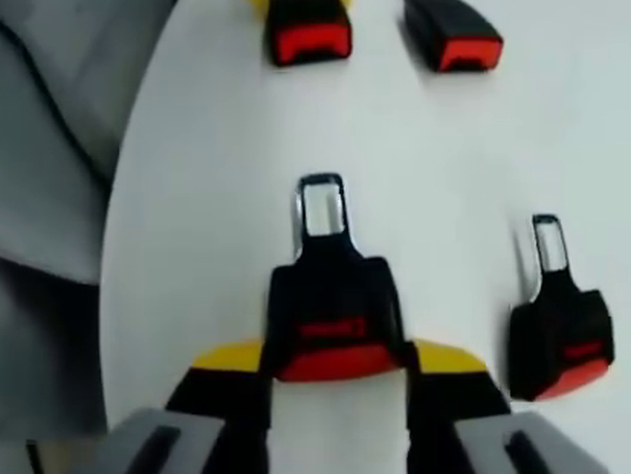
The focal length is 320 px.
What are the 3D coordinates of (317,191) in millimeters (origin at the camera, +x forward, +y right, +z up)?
(157, 1, 22)

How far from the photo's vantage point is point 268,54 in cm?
19.3

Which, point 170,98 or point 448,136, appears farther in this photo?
point 170,98

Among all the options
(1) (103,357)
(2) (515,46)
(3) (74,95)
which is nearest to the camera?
(1) (103,357)

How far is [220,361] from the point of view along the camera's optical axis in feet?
0.303

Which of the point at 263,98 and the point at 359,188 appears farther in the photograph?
the point at 263,98

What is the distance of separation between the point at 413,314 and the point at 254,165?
0.352 feet

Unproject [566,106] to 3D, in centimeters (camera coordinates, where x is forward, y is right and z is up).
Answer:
(16.9, 18.3, 9.0)

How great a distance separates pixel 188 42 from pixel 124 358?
0.740 feet

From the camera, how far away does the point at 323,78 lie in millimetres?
183

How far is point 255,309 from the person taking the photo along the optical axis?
0.141 meters

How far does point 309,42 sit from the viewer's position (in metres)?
0.168

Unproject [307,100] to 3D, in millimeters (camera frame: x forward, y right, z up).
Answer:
(177, -5, 80)

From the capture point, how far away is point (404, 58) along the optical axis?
18.6 centimetres

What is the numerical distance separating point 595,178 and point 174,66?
0.305 metres

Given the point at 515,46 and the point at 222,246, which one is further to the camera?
the point at 515,46

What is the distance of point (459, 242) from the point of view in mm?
145

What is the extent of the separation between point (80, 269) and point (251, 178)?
0.368 feet

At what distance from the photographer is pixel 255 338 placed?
13.7cm

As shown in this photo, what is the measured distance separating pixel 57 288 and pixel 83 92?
5.41 inches

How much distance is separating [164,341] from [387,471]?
0.118m

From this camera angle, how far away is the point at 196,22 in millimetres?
216

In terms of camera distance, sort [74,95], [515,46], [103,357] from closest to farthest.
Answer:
1. [103,357]
2. [74,95]
3. [515,46]
